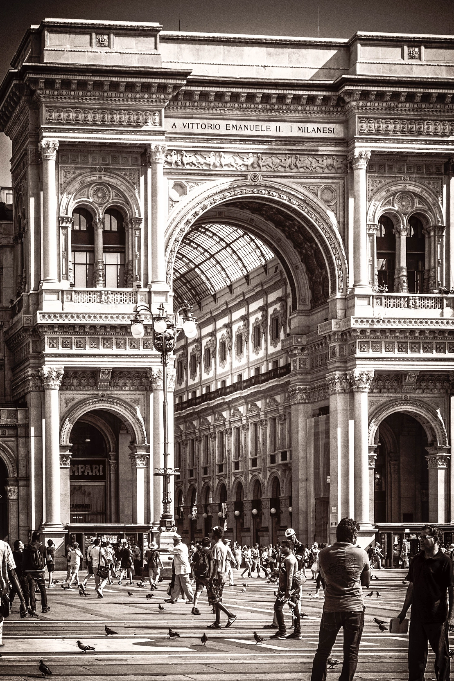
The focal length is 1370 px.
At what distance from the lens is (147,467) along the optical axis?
5710 centimetres

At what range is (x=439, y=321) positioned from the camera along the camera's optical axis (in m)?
58.4

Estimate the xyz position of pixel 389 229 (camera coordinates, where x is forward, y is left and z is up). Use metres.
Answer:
(60.83, -7.23, 4.93)

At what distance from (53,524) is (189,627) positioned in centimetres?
2934

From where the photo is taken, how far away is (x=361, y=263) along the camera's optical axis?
5865 centimetres

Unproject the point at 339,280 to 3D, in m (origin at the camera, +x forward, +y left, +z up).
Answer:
(59.25, -4.86, 2.59)

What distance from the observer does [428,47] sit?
60.2m

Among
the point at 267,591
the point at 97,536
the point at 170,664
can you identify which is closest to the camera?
the point at 170,664

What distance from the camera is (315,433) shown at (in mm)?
63302

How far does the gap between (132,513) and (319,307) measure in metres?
12.9

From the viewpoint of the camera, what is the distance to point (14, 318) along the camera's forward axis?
60.8 metres

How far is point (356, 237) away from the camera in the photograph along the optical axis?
5888cm

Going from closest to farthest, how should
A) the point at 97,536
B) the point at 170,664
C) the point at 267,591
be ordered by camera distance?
the point at 170,664 < the point at 267,591 < the point at 97,536

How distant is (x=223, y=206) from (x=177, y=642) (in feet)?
136

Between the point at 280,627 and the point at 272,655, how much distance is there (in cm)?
352

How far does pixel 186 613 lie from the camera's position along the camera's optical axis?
30219 mm

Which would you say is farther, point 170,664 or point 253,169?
point 253,169

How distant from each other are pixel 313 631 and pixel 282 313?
4756 centimetres

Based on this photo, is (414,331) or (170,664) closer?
(170,664)

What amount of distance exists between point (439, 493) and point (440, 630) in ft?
146

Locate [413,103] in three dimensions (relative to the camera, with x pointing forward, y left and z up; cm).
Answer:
(5902, -805, 1022)

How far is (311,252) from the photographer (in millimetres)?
62053
